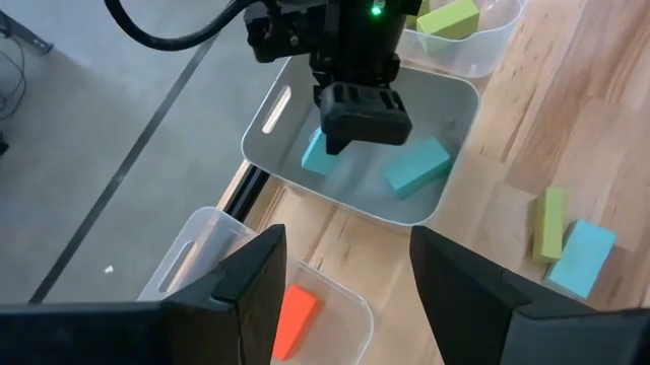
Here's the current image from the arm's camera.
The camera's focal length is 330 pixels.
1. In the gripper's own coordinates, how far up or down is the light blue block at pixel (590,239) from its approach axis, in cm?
Down by 8.0 cm
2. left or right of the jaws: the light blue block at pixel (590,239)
Right
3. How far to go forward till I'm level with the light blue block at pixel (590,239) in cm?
14.4 cm
